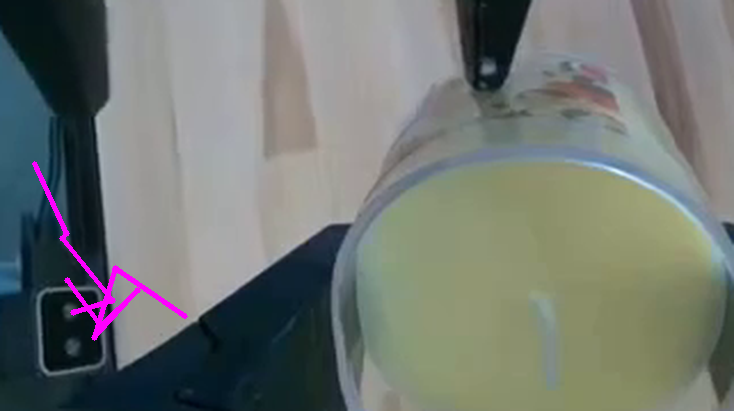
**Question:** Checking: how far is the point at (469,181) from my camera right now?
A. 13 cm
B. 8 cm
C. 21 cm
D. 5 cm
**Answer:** B. 8 cm

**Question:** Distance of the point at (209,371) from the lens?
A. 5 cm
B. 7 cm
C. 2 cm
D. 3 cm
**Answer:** B. 7 cm

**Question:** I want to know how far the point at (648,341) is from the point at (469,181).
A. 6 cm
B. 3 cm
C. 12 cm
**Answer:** B. 3 cm

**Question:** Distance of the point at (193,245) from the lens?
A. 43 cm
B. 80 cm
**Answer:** A. 43 cm

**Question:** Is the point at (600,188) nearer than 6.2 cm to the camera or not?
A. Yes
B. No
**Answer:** B. No

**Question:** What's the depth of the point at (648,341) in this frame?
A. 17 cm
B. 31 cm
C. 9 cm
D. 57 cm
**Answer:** C. 9 cm

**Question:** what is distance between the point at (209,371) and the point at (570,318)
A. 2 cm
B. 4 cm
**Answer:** B. 4 cm

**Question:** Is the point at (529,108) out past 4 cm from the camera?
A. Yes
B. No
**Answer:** A. Yes

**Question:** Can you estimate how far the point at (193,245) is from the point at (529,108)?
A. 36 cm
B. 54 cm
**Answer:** A. 36 cm

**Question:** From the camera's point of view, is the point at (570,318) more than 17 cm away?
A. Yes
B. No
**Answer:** B. No

